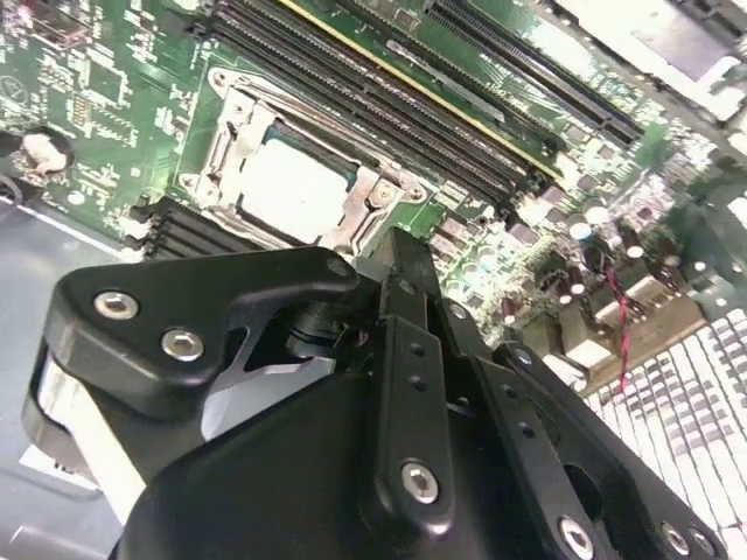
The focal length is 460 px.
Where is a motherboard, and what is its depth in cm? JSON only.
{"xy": [535, 137], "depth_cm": 17.6}
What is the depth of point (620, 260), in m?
0.210
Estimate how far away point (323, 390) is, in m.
0.081
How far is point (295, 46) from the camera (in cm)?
17.3
